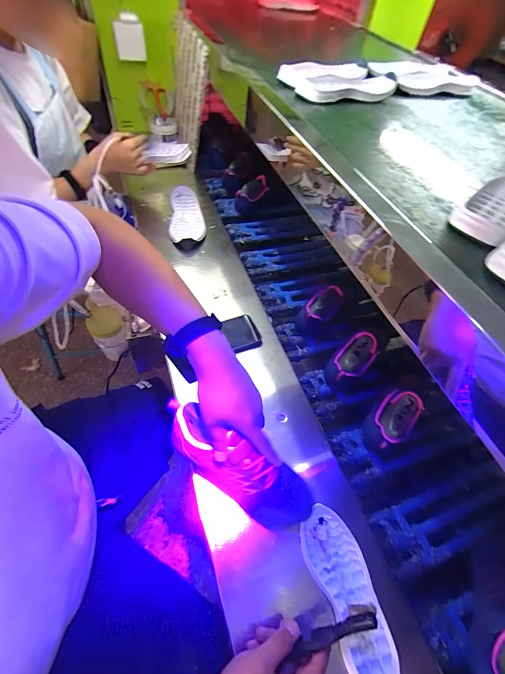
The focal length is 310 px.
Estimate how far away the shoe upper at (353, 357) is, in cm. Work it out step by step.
Opposite edges: (375, 336), (337, 377)
Physical size ≈ 11.1 cm
Size in pixels = √((375 − 337)² + (377 − 336)²) = 56 px
Depth = focal length × physical size / size in pixels = 310 × 11.1 / 56 = 61.4 cm
